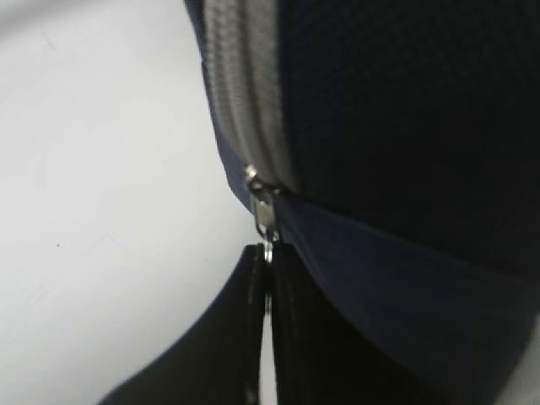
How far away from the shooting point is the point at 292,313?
82 millimetres

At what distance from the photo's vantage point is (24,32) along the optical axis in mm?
360

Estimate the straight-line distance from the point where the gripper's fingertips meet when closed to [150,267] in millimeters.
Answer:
93

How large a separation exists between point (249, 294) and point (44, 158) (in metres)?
0.22

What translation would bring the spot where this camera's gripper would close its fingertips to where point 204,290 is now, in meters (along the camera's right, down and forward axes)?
(-0.029, 0.020, 0.062)

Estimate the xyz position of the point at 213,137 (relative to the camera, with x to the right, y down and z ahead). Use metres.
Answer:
(-0.034, -0.029, 0.243)

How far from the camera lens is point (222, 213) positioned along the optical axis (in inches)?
8.19

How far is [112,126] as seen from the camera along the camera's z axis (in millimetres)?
263

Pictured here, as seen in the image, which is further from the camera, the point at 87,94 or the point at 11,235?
the point at 87,94

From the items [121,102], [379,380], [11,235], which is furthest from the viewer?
[121,102]

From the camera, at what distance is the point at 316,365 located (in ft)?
0.21

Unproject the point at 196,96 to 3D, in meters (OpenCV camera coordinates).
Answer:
(-0.049, -0.059, 0.269)

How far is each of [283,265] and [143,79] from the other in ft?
0.76

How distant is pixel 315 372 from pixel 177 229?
0.502 feet

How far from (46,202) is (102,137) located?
0.05 m

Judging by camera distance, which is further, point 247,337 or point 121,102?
point 121,102

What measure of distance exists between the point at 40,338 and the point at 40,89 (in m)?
0.20

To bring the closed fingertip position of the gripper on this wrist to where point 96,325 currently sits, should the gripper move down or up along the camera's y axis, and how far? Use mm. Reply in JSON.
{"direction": "down", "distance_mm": 34}

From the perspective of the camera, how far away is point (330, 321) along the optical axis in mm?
79

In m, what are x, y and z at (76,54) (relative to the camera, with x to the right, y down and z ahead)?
(-0.152, -0.103, 0.324)

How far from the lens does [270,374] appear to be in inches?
6.21

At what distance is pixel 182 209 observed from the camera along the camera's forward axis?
213mm

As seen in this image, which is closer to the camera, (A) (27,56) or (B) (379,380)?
(B) (379,380)

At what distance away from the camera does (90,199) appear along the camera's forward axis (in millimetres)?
227

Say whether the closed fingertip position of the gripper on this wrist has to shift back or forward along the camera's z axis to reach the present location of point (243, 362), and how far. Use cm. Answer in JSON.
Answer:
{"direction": "back", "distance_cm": 5.5}

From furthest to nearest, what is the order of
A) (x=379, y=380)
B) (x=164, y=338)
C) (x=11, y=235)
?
1. (x=11, y=235)
2. (x=164, y=338)
3. (x=379, y=380)
